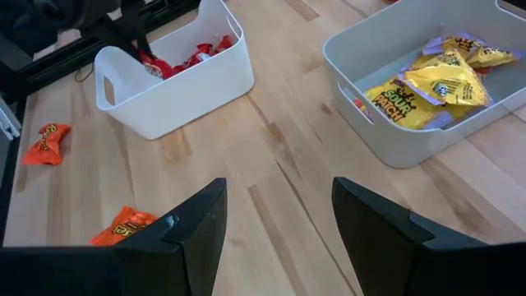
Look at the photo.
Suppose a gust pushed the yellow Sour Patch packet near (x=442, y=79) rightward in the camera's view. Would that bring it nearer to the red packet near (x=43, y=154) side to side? no
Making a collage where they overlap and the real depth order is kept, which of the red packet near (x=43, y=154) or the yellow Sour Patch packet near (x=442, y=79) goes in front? the yellow Sour Patch packet
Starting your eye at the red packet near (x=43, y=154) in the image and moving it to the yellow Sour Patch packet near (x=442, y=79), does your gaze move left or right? right
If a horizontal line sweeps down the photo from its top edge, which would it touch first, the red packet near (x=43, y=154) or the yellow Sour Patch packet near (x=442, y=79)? the yellow Sour Patch packet
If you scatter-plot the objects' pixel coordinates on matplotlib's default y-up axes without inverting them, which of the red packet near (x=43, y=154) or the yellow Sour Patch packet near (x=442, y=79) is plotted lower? the yellow Sour Patch packet
